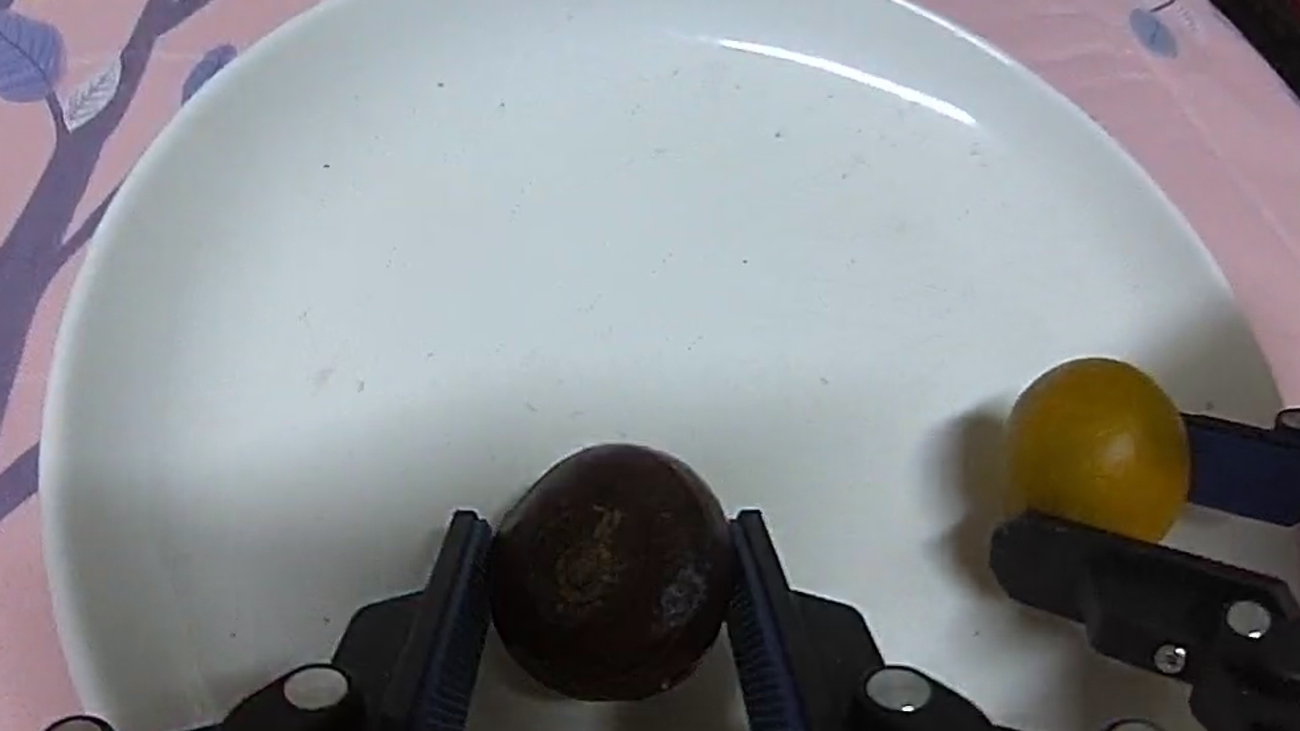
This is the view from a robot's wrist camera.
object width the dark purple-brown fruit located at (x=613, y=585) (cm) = 4
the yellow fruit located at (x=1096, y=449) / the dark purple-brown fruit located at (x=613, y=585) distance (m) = 0.08
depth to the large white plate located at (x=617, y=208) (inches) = 7
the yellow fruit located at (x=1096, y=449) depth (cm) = 12
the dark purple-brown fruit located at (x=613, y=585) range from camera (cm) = 11
